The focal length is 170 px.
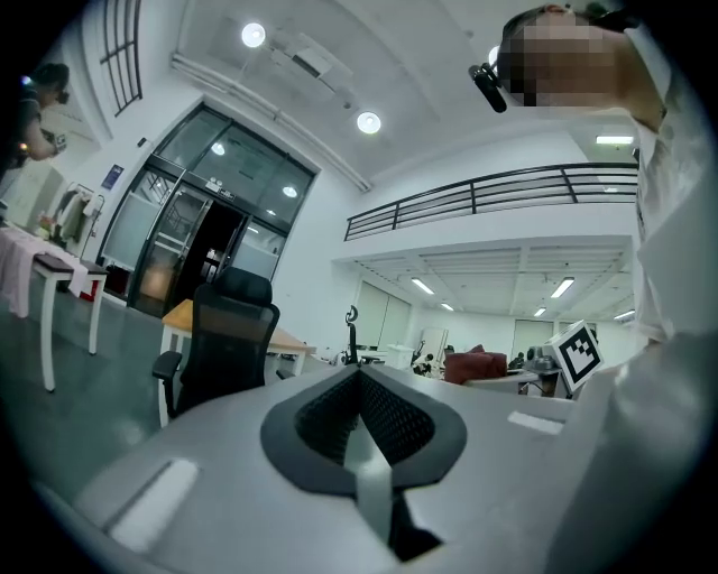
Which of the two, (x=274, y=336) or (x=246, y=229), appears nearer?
(x=274, y=336)

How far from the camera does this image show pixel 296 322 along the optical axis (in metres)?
3.581

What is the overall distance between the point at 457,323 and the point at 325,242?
19.109 ft

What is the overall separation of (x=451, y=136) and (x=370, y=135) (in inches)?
73.41

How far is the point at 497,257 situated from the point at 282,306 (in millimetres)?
4274

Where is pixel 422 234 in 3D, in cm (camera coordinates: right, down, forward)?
(105.0, -79.7, 265.0)

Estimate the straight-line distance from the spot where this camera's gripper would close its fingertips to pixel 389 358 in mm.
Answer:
5862

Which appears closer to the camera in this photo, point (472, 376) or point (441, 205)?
point (472, 376)

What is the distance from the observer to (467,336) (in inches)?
226.90

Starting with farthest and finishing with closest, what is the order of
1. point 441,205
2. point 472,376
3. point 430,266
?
point 430,266, point 441,205, point 472,376

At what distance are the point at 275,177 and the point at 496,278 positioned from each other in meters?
5.641

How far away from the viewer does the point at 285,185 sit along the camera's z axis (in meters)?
3.693

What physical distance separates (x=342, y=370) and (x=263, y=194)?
4394 mm

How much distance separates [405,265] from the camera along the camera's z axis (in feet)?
13.204

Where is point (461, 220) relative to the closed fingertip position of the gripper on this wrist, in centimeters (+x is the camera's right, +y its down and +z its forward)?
(152.7, -99.2, 211.7)

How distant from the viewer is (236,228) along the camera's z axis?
296.1cm

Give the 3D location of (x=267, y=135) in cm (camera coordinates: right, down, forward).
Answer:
(-217.2, -354.2, 299.0)

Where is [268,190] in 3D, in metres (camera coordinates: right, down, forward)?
(-2.092, -2.171, 3.399)

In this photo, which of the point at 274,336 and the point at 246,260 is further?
the point at 246,260

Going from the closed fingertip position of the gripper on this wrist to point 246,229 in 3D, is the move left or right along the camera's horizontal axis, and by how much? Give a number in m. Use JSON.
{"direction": "left", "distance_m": 2.318}

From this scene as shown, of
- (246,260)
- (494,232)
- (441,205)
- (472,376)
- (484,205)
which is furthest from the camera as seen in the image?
(246,260)

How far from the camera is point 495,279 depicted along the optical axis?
127.29 inches

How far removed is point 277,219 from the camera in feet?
11.532

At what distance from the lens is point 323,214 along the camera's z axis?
4079 mm

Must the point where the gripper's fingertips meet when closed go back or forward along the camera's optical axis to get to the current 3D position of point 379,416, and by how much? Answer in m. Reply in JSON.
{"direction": "back", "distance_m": 0.027}

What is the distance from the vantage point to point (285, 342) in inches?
45.31

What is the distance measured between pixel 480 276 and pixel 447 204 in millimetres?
1857
